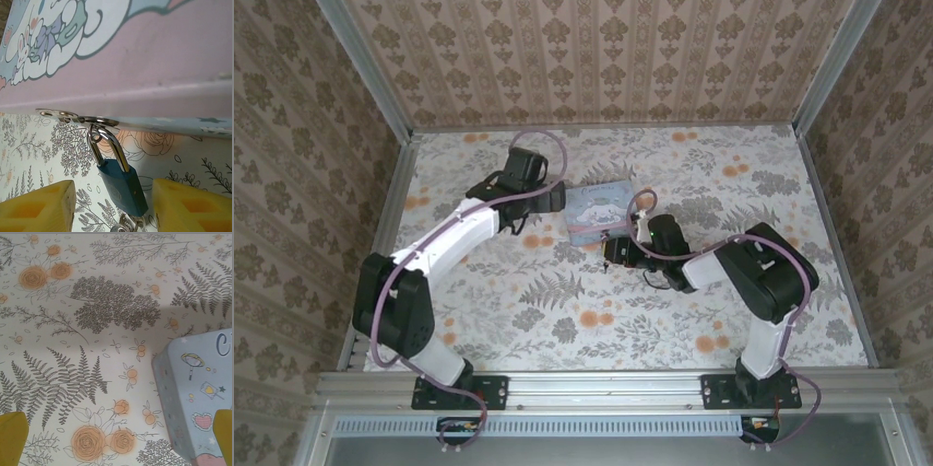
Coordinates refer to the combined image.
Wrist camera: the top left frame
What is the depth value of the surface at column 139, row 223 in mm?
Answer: Measured from the camera, the surface at column 139, row 223 is 108 mm away.
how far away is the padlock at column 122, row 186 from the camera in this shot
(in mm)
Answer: The padlock at column 122, row 186 lies at roughly 90 mm from the camera.
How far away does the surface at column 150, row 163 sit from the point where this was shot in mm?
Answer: Judging by eye, the surface at column 150, row 163 is 113 mm from the camera.
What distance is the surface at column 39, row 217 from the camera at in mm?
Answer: In this image, the depth of the surface at column 39, row 217 is roughly 60 mm.
